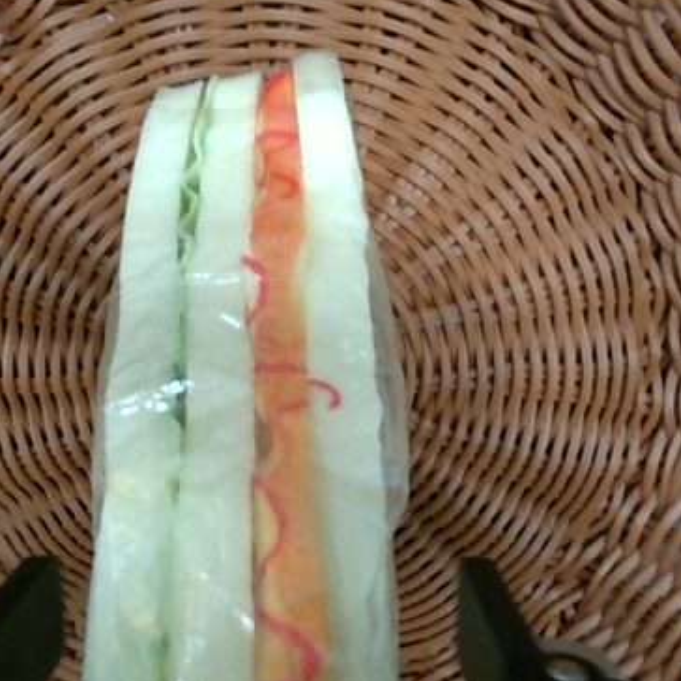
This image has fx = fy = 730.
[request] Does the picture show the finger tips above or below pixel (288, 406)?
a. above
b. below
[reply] b
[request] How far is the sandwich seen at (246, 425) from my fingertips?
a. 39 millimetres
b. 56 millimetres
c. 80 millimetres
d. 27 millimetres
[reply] b
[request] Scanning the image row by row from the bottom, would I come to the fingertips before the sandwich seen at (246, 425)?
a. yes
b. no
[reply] a
